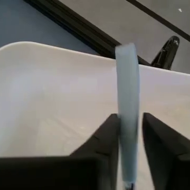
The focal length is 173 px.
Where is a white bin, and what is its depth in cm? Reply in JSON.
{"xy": [48, 100], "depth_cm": 17.0}
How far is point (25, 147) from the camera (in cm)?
15.7
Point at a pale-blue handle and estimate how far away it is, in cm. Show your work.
Location: (126, 90)
Opposite edges: (118, 117), (139, 116)
Size in pixels = √((139 - 118)² + (117 - 116)²) = 21 px
True size ≈ 1.1 cm
Distance from the camera = focal length · true size / size in pixels = 173 · 1.1 / 21 = 9.1 cm
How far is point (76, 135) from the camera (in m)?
0.17
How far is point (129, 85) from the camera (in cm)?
9.0
